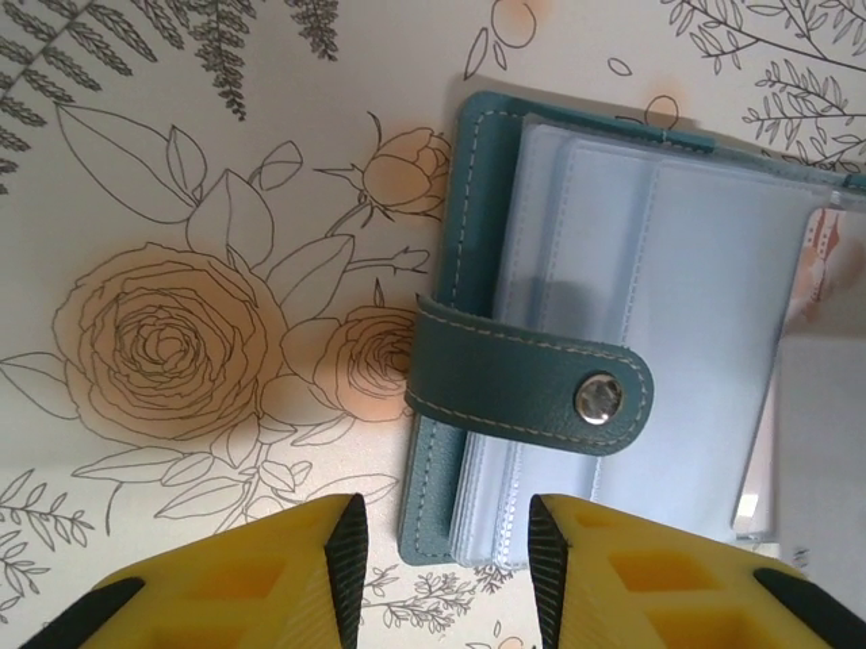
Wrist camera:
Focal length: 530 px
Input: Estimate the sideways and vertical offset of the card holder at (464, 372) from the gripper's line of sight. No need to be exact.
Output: right: 0.00 m; up: 0.02 m
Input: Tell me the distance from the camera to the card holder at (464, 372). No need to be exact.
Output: about 0.10 m
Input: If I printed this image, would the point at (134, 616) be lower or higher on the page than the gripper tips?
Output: lower
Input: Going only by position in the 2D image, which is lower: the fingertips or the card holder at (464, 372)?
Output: the fingertips
